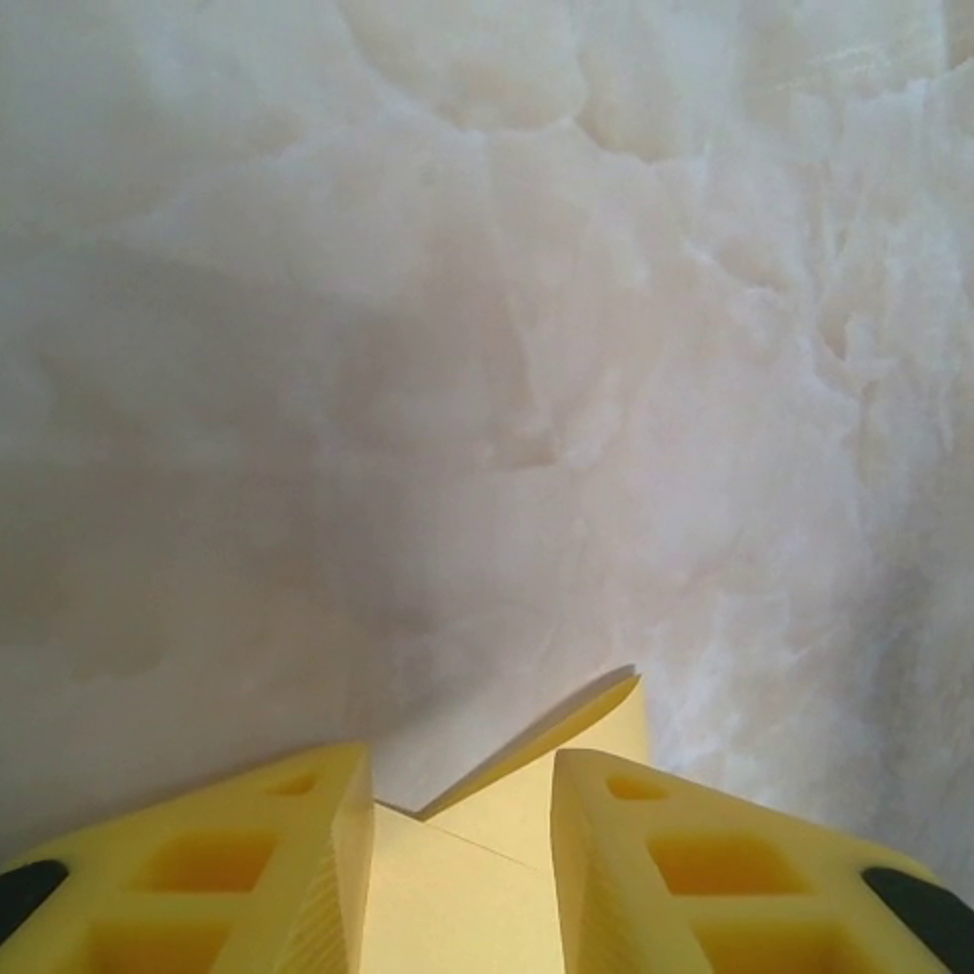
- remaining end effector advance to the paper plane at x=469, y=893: 6mm.
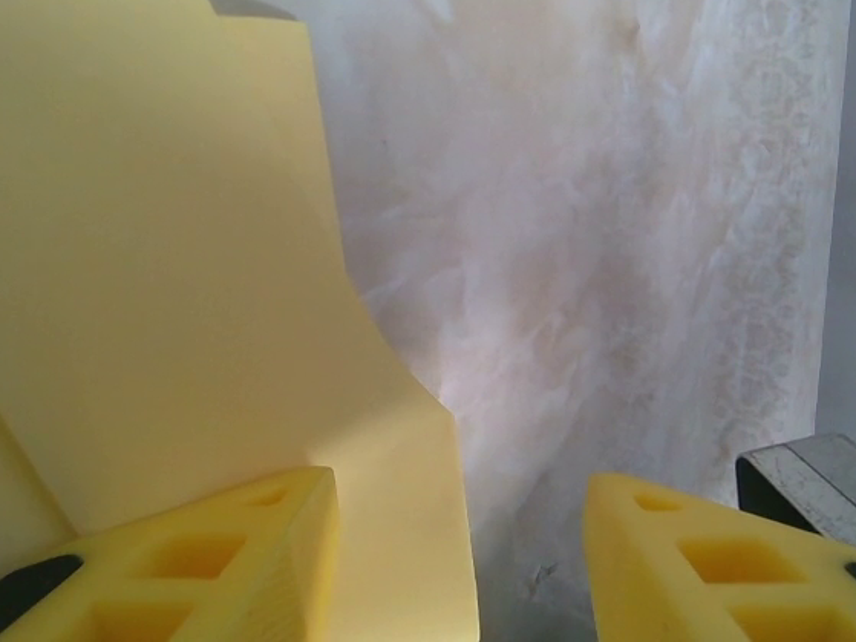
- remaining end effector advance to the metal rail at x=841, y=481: 18mm.
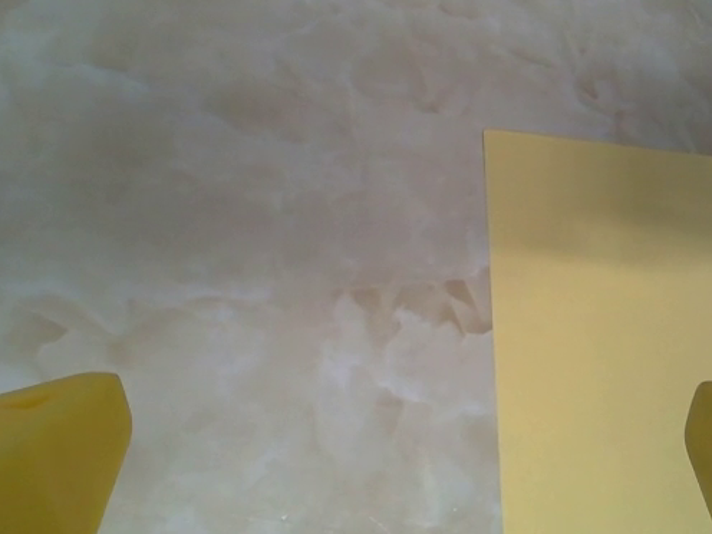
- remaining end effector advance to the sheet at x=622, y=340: 124mm.
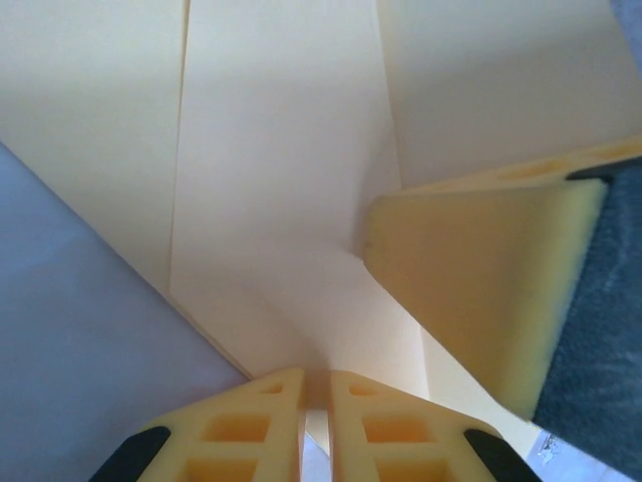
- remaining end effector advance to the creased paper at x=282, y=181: 10mm.
